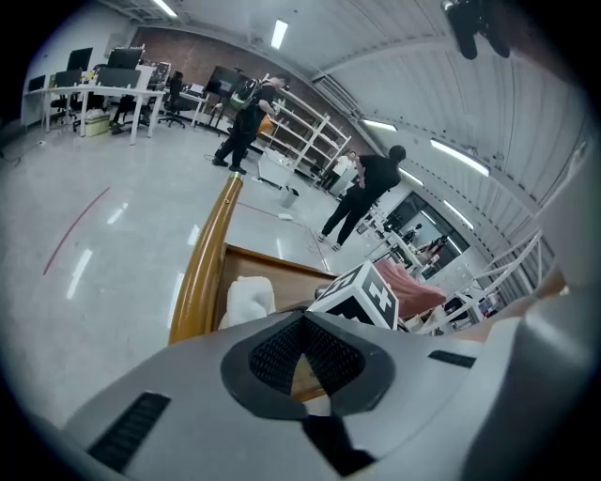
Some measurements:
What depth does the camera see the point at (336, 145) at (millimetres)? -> 3684
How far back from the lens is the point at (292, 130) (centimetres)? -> 347.6
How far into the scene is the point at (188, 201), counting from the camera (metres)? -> 1.124
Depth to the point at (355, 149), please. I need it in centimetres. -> 426.1
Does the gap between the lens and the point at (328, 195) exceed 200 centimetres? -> Yes
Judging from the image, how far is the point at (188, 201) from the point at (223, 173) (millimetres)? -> 913
